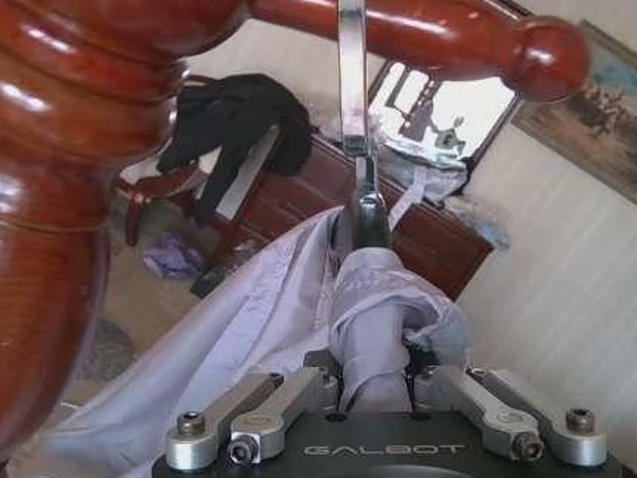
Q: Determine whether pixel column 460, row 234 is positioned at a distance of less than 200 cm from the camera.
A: No.
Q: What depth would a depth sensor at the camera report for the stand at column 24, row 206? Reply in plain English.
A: 19.1 cm, roughly.
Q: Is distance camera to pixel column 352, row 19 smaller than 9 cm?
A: No.
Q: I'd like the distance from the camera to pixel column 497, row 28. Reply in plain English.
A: Depth: 19.4 cm.
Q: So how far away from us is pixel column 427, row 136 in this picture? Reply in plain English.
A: It's roughly 313.2 cm from the lens.
